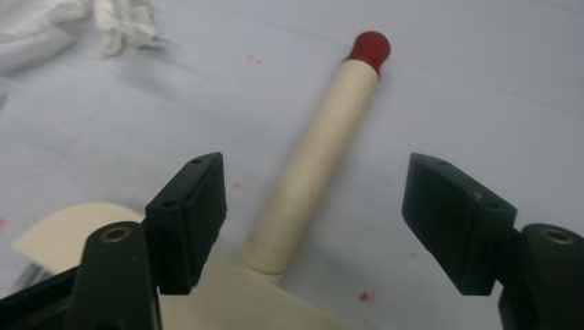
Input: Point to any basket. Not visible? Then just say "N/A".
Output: N/A
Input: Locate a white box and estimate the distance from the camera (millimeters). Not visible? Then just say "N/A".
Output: N/A
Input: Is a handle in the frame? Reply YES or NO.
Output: YES
